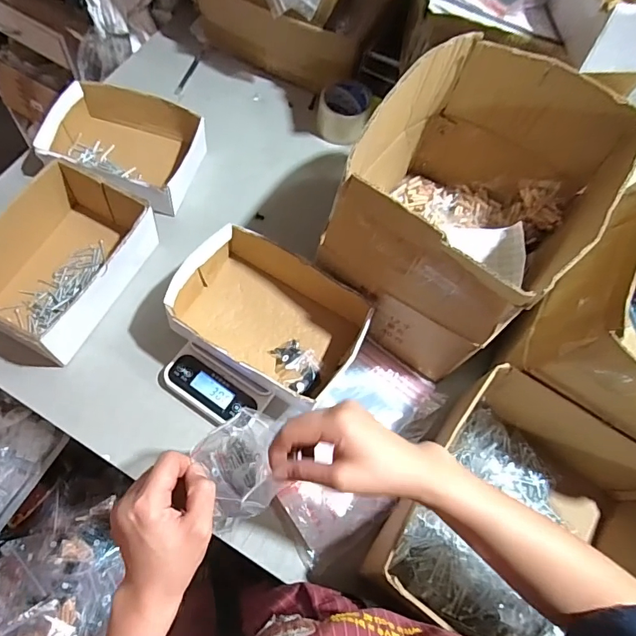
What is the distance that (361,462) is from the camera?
0.354 metres

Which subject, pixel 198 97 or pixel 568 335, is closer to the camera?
pixel 568 335

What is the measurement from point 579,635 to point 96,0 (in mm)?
1251

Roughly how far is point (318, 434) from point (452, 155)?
59.9 centimetres

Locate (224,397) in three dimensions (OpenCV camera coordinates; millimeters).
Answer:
(-133, 113, 598)

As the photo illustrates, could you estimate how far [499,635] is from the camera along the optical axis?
0.465 metres

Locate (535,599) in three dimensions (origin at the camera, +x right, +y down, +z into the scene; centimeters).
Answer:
(18.8, 24.8, 38.4)

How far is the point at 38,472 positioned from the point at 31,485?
25 mm

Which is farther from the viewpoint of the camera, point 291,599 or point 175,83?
point 175,83

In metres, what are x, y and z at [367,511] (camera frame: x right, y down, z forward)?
(0.062, 0.254, 0.558)

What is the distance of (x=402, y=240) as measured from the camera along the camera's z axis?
0.534 metres

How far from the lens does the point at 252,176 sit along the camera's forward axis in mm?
804

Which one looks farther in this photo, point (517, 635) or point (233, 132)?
point (233, 132)

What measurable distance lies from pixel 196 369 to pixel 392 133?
16.75 inches

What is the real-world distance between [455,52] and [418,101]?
6.5 centimetres

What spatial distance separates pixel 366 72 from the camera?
0.859 metres

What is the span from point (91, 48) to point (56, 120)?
382 millimetres

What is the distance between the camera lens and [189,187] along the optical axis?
2.513ft

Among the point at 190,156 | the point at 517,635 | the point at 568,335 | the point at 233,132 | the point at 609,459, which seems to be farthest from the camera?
the point at 233,132

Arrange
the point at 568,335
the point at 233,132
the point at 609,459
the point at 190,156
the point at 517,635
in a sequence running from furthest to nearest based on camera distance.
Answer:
the point at 233,132 > the point at 190,156 > the point at 609,459 > the point at 568,335 > the point at 517,635

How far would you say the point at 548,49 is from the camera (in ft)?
2.301

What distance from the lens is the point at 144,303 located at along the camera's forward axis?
0.657 m

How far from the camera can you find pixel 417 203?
80.0 centimetres
